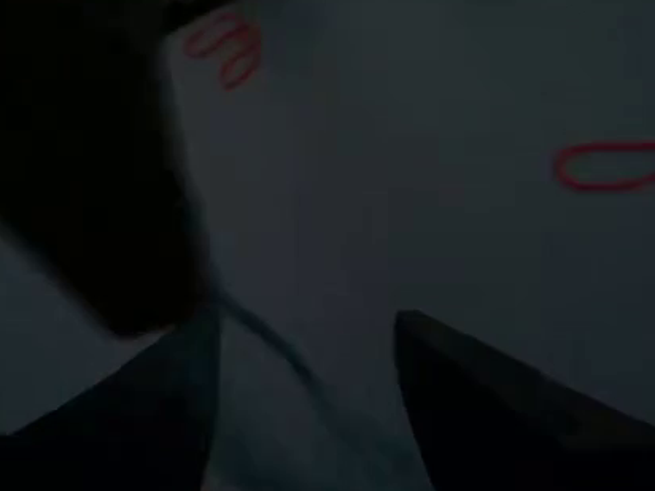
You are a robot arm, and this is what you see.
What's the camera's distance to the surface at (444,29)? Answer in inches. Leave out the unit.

16.4

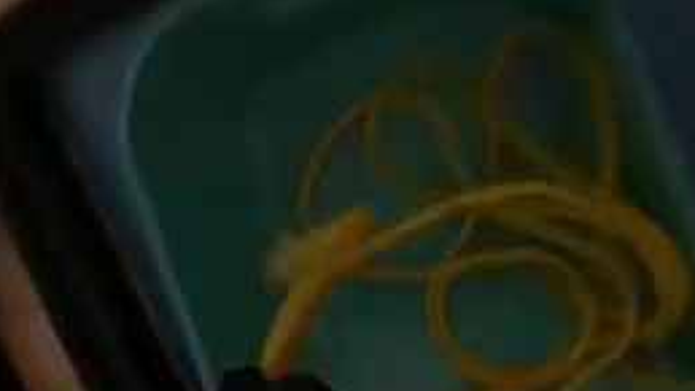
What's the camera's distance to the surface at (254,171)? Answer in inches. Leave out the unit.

9.4

